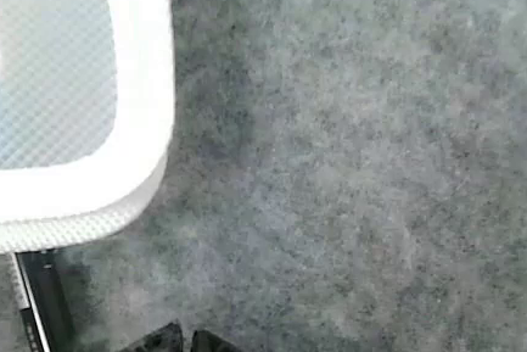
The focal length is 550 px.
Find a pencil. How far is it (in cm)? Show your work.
Position in the image: (49, 322)
Edge pixels: (25, 329), (70, 316)
Size in the image = sqrt((70 - 25)^2 + (329 - 316)^2) = 47 px
True size: about 1.1 cm
Distance from the camera = focal length * true size / size in the image = 550 * 1.1 / 47 = 12.9 cm
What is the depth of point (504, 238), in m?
0.14
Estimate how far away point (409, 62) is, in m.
0.15
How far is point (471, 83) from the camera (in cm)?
14.8
